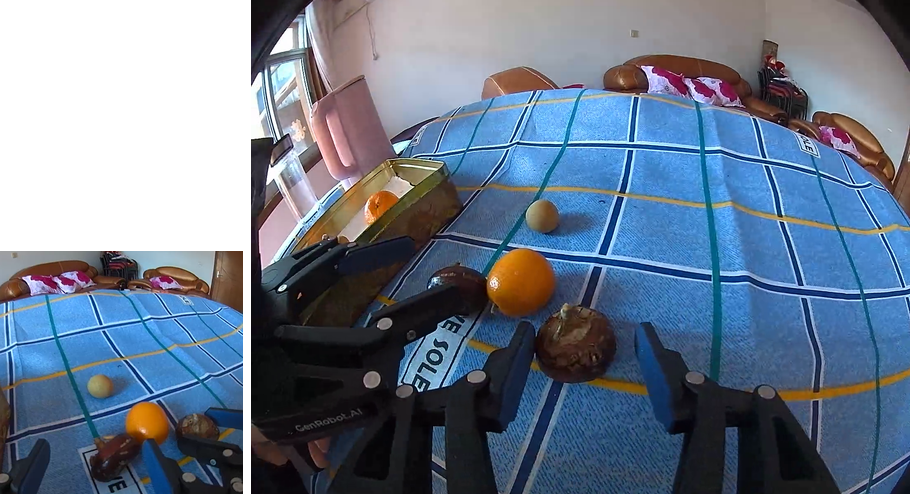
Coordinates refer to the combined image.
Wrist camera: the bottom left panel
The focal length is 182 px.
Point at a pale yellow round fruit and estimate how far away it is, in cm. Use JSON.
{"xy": [100, 386], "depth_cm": 18.7}
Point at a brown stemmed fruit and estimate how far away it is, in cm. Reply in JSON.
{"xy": [198, 427], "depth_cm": 13.3}
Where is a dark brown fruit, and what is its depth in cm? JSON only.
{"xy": [115, 457], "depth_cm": 11.3}
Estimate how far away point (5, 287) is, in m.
1.873
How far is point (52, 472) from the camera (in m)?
0.134
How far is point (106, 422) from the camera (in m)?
0.172
